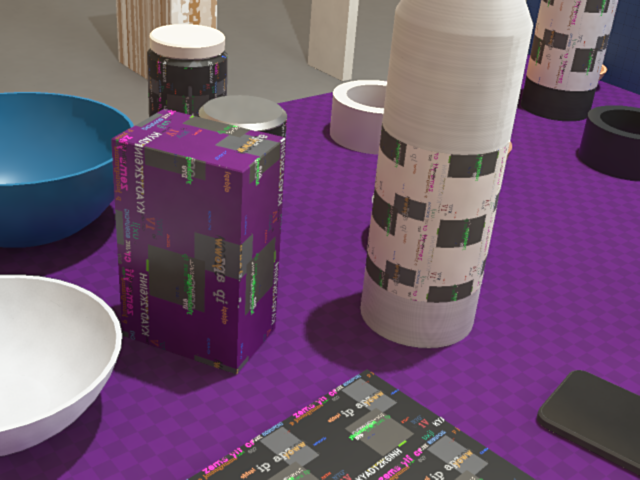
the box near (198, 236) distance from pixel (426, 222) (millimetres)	153
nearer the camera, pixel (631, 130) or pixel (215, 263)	pixel (215, 263)
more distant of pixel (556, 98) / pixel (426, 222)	pixel (556, 98)
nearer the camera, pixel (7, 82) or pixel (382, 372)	pixel (382, 372)
